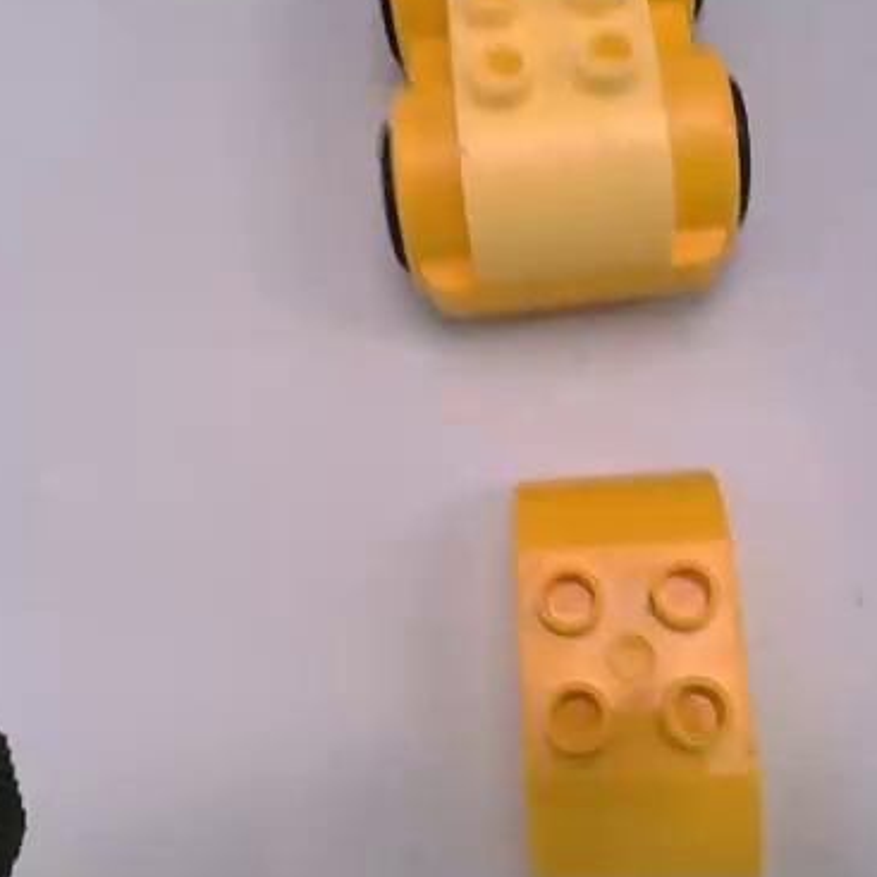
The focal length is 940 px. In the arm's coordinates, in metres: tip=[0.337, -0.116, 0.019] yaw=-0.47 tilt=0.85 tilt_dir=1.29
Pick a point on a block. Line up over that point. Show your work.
Block: pixel (639, 796)
Where the gripper would land: (518, 780)
Offset right in the image ≈ 0.016 m
Offset up in the image ≈ -0.002 m
Image right, in the arm's axes = (cos(yaw), sin(yaw)) = (cos(-0.47), sin(-0.47)) = (0.892, -0.453)
Image up, in the arm's axes = (-sin(yaw), cos(yaw)) = (0.453, 0.892)
Move = offset right × image right + offset up × image up = 0.016 × (0.892, -0.453) + (-0.002) × (0.453, 0.892) = (0.013, -0.009) m
Goal = tip + move = (0.337, -0.116) + (0.013, -0.009) = (0.350, -0.125) m
Distance to move = √(0.013² + (-0.009)²) = 0.016 m
Lined up before moving (within 0.02 m)? 0.016 < 0.02, so yes
